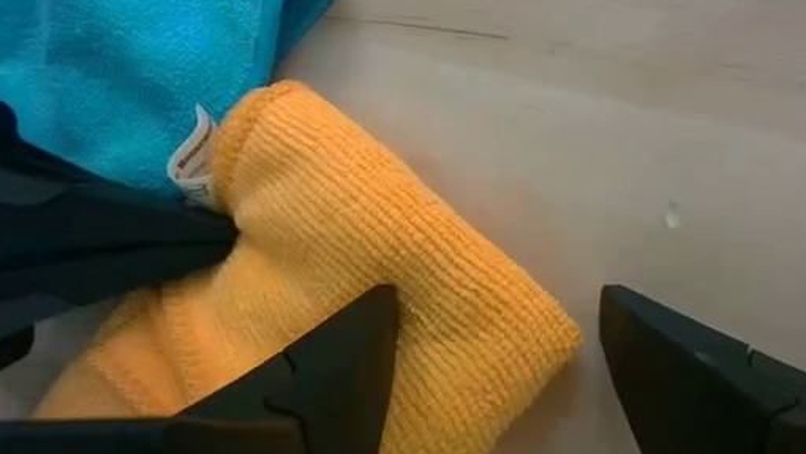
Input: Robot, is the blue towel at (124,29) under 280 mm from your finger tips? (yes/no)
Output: yes
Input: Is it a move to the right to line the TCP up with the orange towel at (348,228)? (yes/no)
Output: no
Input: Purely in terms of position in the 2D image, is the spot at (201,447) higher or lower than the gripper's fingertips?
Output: lower
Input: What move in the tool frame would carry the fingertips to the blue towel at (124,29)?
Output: 109 mm to the left; 56 mm up; 62 mm forward
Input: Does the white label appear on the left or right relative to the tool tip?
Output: left
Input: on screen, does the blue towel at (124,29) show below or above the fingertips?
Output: above
